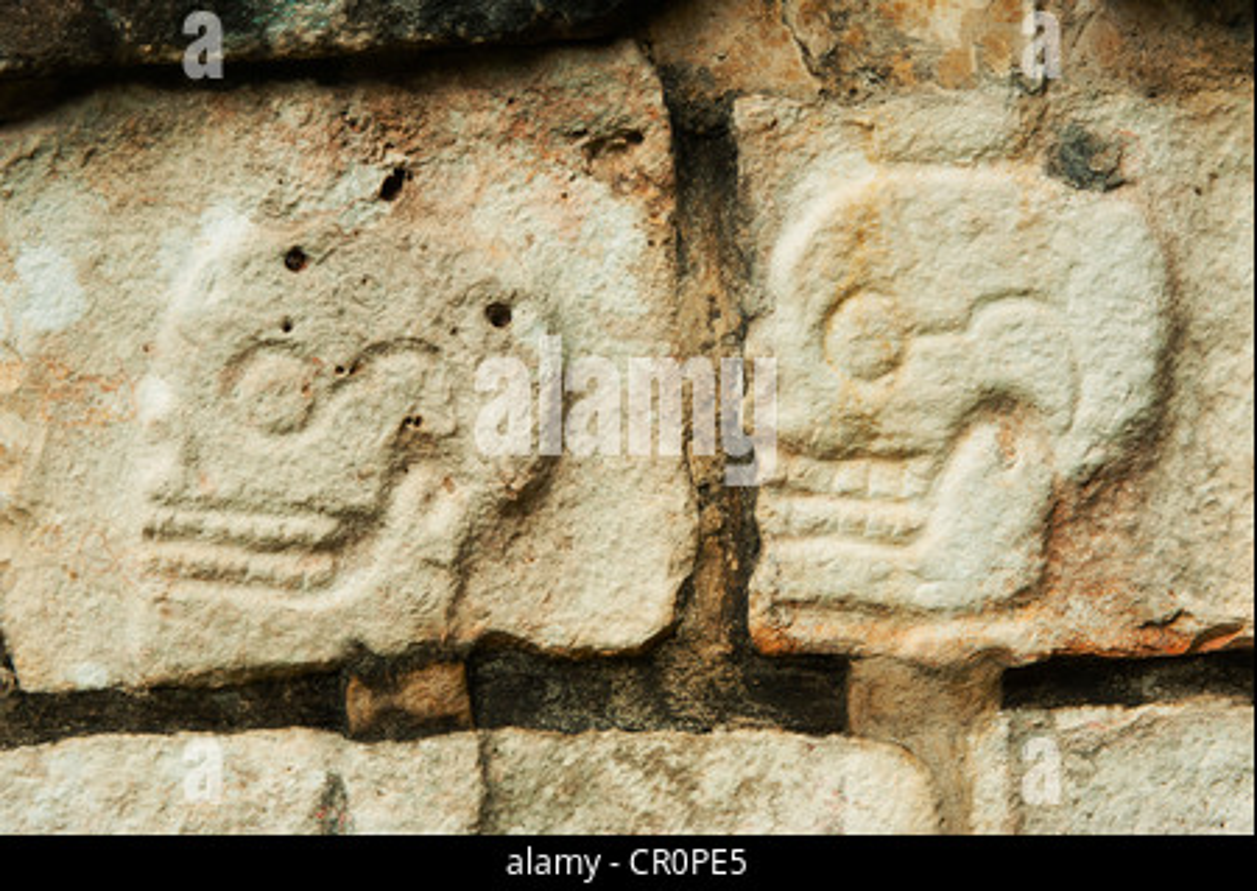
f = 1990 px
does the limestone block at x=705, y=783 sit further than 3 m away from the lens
no

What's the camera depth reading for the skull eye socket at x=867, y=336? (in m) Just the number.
1.22

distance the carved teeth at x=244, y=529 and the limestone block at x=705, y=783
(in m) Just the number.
0.33

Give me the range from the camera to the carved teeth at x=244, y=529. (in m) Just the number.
1.24

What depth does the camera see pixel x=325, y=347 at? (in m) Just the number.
1.23

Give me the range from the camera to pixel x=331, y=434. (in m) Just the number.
1.23

